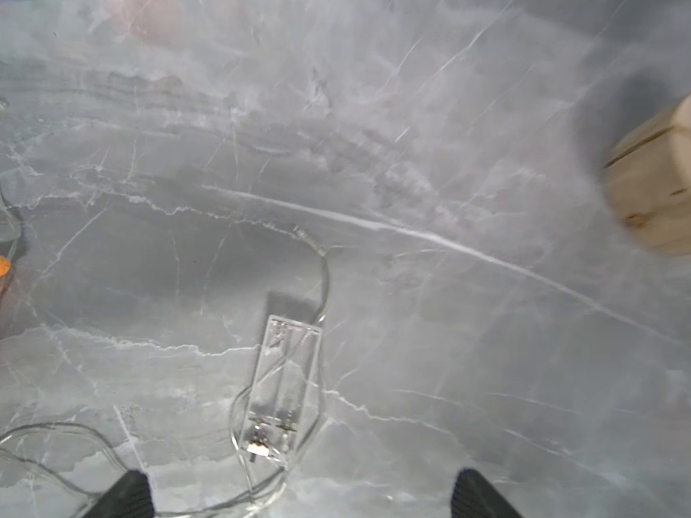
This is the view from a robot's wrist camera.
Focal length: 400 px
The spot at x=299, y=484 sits 22 centimetres from the camera.
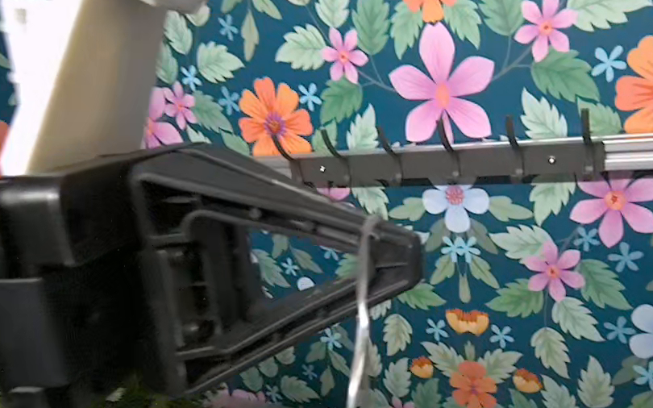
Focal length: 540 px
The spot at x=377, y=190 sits 72 centimetres from the camera.
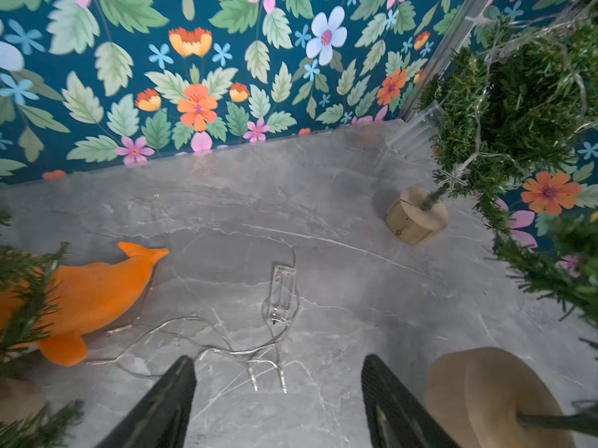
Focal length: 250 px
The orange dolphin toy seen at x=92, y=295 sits 27 centimetres from the camera.
